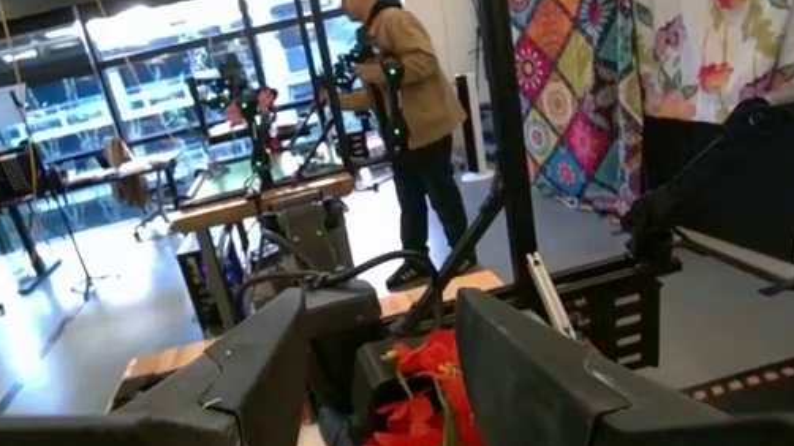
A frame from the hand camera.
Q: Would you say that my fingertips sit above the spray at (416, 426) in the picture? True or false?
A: true
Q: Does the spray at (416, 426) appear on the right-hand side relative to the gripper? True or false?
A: true
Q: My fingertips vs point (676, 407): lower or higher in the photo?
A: higher
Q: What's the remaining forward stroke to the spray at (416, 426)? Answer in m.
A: 0.114 m
